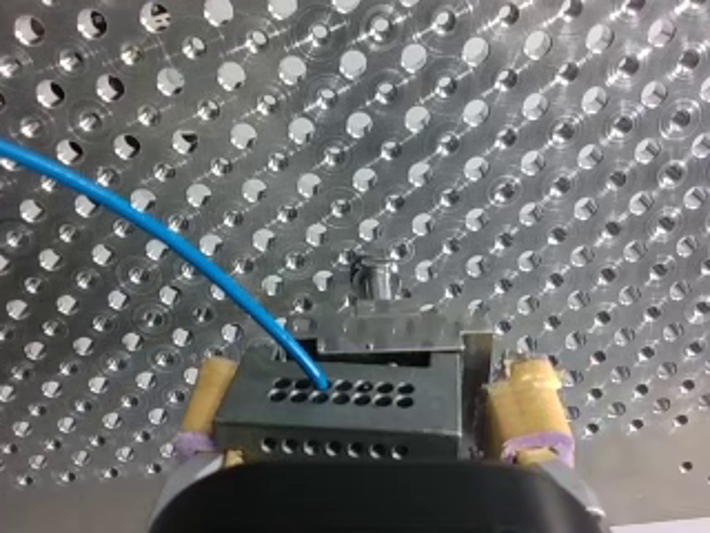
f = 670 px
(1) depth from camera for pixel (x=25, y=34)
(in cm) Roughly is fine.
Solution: It's roughly 22 centimetres from the lens.
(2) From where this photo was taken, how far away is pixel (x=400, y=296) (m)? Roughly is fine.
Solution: Estimated at 0.26 metres.
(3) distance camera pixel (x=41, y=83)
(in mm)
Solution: About 223 millimetres.
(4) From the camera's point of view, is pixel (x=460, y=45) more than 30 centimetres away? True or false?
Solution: False
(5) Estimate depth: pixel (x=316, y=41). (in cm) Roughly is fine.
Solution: Its depth is about 22 centimetres.
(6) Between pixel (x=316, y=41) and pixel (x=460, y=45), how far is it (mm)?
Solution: Best guess: 47 millimetres.
